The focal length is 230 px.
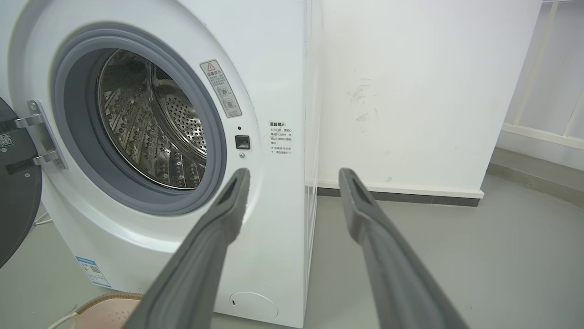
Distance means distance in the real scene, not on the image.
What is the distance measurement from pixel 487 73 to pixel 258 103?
2.833 ft

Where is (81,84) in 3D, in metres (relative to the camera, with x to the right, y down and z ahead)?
(-0.394, -0.147, 0.412)

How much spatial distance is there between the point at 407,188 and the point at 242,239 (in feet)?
2.621

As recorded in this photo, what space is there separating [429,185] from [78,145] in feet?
3.685

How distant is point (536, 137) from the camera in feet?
3.712

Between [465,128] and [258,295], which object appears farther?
[465,128]

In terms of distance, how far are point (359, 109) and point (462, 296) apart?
666mm

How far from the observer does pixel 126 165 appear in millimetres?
522

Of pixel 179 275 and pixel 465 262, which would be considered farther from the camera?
pixel 465 262

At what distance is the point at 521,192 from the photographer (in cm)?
102.0

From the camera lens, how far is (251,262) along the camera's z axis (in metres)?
0.443

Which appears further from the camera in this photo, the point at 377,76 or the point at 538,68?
the point at 538,68

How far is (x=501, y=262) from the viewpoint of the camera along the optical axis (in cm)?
68.8

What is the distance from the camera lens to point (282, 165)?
13.19 inches

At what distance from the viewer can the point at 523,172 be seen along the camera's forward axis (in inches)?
42.43

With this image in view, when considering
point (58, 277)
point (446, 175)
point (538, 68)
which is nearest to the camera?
point (58, 277)

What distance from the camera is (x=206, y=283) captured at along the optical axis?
0.067 metres

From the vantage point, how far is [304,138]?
31.2cm

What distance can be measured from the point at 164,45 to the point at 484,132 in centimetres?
103.2

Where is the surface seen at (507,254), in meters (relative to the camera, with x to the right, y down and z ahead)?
(0.719, 0.307, 0.712)

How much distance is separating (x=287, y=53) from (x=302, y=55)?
0.018 metres

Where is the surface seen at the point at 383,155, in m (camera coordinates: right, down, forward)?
(0.381, -0.029, 0.920)

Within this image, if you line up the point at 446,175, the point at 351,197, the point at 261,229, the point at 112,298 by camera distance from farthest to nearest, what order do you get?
the point at 446,175 → the point at 112,298 → the point at 261,229 → the point at 351,197
